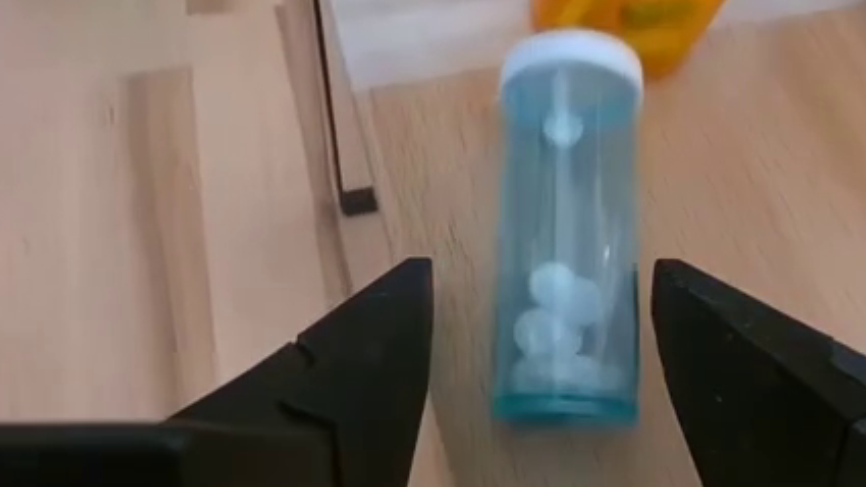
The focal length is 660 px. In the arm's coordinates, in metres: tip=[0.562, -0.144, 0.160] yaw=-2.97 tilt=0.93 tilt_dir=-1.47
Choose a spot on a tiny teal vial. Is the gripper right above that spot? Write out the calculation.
Tiny teal vial: at (567, 257)
Spot straight below the gripper: (556, 281)
Offset right in the picture ≈ 0.001 m
Offset up in the picture ≈ 0.002 m
Picture right, in the arm's axes = (cos(yaw), sin(yaw)) = (cos(-2.97), sin(-2.97)) = (-0.985, -0.171)
Picture up, in the arm's axes = (-sin(yaw), cos(yaw)) = (0.171, -0.985)
Move = offset right × picture right + offset up × picture up = 0.001 × (-0.985, -0.171) + 0.002 × (0.171, -0.985) = (-0.001, -0.002) m
New position = tip + move = (0.562, -0.144) + (-0.001, -0.002) = (0.561, -0.146) m
Distance to move = √((-0.001)² + (-0.002)²) = 0.002 m
Lined up (within 0.02 m)? 0.002 < 0.02, so yes
